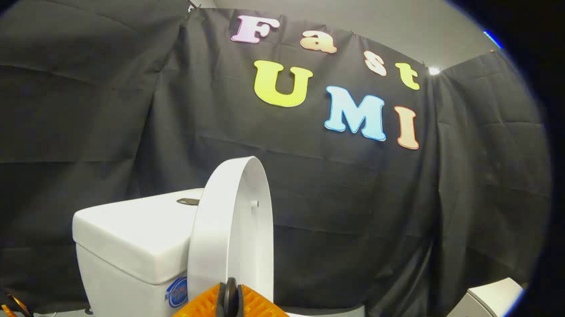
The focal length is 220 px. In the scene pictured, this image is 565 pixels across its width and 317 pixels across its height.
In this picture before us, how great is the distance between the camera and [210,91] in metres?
1.06

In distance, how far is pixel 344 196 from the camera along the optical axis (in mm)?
1038

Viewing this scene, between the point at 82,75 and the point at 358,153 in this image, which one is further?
the point at 358,153

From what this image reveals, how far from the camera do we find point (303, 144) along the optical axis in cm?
107.6

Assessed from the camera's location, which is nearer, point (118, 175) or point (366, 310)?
point (118, 175)

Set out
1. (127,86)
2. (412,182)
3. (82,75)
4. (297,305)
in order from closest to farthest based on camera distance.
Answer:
(82,75), (127,86), (297,305), (412,182)

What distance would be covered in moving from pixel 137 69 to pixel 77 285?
1.21m

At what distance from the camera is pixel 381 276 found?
1.00 m

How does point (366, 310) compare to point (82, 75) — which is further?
point (366, 310)

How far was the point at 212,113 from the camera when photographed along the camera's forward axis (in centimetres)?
103.1

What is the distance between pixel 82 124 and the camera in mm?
590

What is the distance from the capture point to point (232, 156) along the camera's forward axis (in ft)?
3.30

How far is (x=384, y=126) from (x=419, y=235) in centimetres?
72.2

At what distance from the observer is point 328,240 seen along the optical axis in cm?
98.2

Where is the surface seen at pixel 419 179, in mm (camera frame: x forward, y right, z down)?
(1111, 820, 92)

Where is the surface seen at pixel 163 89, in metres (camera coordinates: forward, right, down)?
(0.983, -0.585, -0.448)

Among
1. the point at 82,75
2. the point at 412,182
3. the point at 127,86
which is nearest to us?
the point at 82,75

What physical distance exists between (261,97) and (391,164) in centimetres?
80.0

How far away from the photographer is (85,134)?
60.6 cm

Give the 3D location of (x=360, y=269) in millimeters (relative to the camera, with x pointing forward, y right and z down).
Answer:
(985, 456, 640)

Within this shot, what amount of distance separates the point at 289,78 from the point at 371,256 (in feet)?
3.90

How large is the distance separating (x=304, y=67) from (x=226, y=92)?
1.667ft

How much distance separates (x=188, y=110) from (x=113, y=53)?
0.54 metres
